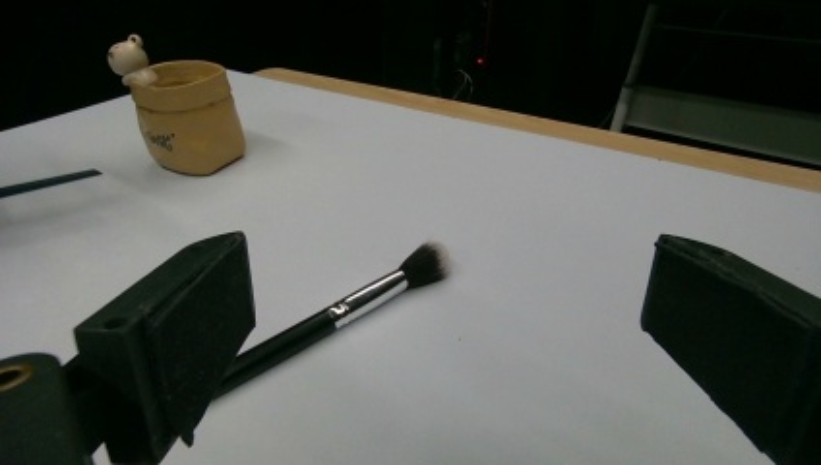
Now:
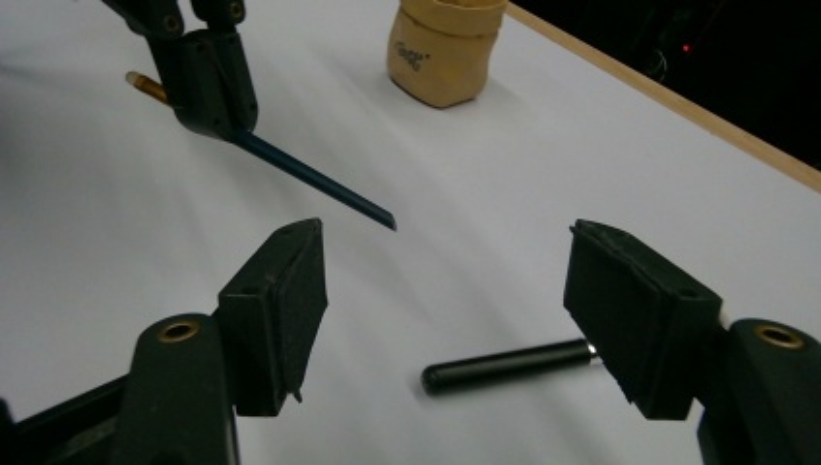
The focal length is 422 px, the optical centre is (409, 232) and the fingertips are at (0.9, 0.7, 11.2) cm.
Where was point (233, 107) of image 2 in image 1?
out of view
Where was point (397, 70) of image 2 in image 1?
[158, 156]
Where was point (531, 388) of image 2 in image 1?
[301, 364]
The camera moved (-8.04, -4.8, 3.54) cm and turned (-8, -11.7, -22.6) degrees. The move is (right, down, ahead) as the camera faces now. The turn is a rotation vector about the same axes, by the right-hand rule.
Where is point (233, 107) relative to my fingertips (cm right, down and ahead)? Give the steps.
In image 1: out of view, so can't triangulate
Estimated depth ≈ 17.0 cm
Right of the camera = (x − centre x) × depth ÷ focal length = (233 − 409) × 17.0 ÷ 422 = -7.1 cm
Down from the camera = (y − centre y) × depth ÷ focal length = (107 − 232) × 17.0 ÷ 422 = -5.0 cm
Offset = (right, down, depth) − fingertips = (-7.1, -5.0, 17.0) − (0.9, 0.7, 11.2) = (-8.0, -5.7, 5.8) cm
If I closed now, would that point be between the fingertips? no
